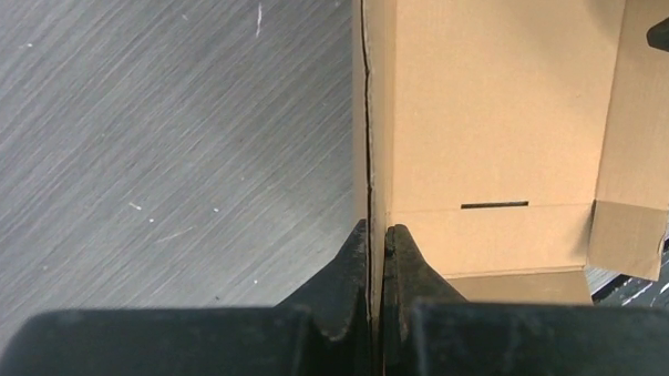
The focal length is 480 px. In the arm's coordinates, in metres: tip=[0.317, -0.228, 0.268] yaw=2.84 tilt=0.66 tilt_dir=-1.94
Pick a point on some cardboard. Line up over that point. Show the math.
Cardboard: at (522, 101)
Going straight down, the gripper lands at: (368, 129)
Error right in the image ≈ 0.124 m
Error up in the image ≈ 0.022 m
Image right, in the arm's axes = (cos(yaw), sin(yaw)) = (cos(2.84), sin(2.84)) = (-0.955, 0.297)
Image up, in the arm's axes = (-sin(yaw), cos(yaw)) = (-0.297, -0.955)
Move = error right × image right + error up × image up = 0.124 × (-0.955, 0.297) + 0.022 × (-0.297, -0.955) = (-0.125, 0.016) m
Goal = tip + move = (0.317, -0.228) + (-0.125, 0.016) = (0.192, -0.212) m
Length of the move = √((-0.125)² + 0.016²) = 0.126 m
Lined up before the move (within 0.02 m)? 0.126 ≥ 0.02, so no
